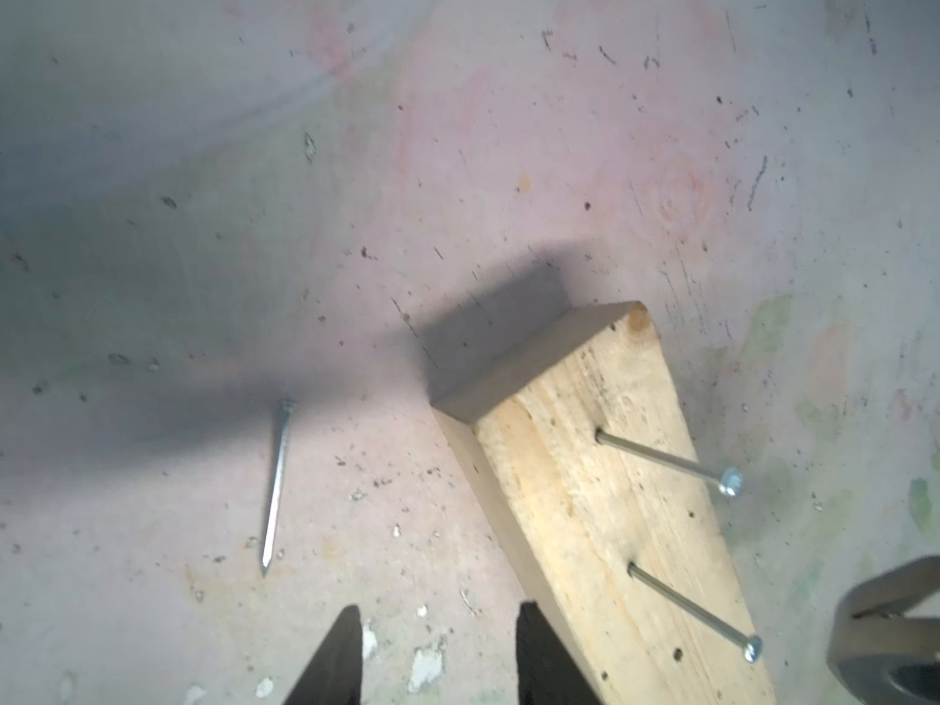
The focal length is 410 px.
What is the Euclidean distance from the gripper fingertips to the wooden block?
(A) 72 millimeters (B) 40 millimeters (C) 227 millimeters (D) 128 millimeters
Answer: (A)
